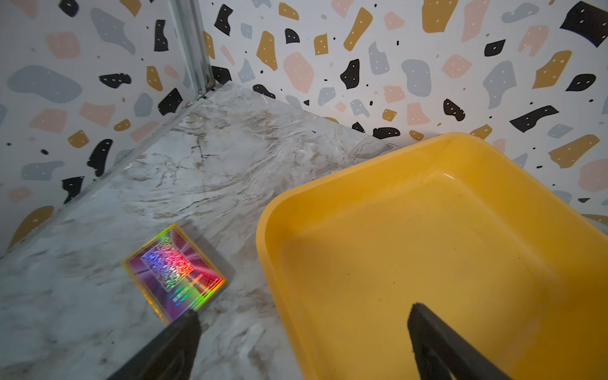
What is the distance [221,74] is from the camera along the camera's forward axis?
17.37 inches

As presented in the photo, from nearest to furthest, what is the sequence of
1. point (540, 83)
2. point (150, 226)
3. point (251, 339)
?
point (251, 339) < point (150, 226) < point (540, 83)

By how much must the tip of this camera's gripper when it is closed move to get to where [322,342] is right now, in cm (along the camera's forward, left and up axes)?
(11.4, -2.1, -8.3)

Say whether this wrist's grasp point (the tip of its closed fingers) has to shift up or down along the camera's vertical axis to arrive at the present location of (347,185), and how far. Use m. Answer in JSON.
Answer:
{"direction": "up", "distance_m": 0.064}

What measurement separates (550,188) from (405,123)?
26.5 cm

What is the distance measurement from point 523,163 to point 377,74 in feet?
0.91

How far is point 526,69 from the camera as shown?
272 mm

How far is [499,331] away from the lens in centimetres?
22.9

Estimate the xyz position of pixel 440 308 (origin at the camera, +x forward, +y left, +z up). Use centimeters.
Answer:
(24.0, -15.8, -11.7)

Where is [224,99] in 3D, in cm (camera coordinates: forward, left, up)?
(40.3, 14.3, 17.3)

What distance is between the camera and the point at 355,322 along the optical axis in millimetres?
222

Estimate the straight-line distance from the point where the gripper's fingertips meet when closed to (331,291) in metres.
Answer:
0.15

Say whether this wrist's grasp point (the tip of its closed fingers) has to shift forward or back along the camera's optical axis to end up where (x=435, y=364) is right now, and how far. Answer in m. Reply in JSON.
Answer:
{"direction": "back", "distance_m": 0.017}

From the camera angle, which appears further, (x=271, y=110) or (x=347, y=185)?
(x=271, y=110)

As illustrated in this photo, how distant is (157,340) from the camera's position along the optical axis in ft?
0.25

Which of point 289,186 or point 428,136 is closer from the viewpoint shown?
point 289,186

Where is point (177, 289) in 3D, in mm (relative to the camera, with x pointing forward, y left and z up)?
(204, 117, -82)

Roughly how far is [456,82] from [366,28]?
0.488 feet

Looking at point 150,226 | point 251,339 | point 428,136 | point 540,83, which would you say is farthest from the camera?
point 428,136

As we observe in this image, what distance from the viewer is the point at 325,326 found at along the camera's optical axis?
217 mm

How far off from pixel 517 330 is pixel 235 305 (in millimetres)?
304

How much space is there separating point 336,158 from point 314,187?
0.14m

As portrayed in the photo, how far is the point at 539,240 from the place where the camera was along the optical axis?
0.26 meters

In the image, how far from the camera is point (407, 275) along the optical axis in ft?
0.84

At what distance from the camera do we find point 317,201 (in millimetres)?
247

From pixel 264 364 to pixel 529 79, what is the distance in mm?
446

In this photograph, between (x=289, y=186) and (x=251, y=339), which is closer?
(x=251, y=339)
